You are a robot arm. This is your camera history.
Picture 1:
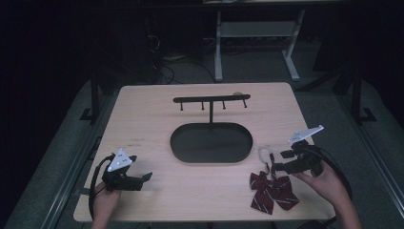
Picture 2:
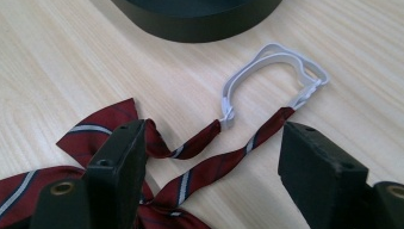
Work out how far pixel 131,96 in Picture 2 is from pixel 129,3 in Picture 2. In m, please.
Around 0.064 m.
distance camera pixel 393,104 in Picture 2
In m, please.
Around 0.173 m.
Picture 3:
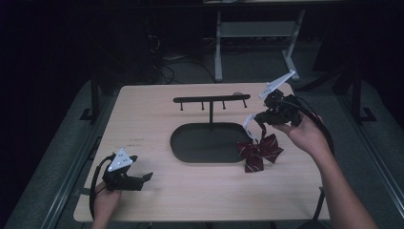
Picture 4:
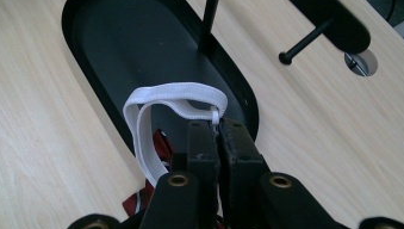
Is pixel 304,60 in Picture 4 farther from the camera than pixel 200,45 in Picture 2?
Yes.
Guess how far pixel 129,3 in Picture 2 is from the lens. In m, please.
Around 0.178 m.
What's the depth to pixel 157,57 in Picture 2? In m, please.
Around 0.196 m.
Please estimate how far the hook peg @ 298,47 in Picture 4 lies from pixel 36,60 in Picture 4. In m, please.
Around 0.310 m.
